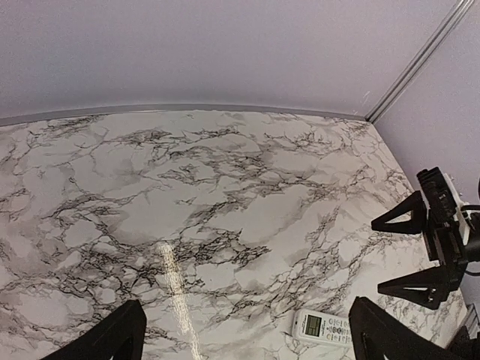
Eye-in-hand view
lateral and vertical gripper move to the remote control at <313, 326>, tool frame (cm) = right by 10.1 and down by 23.8
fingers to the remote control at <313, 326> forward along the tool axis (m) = 0.151
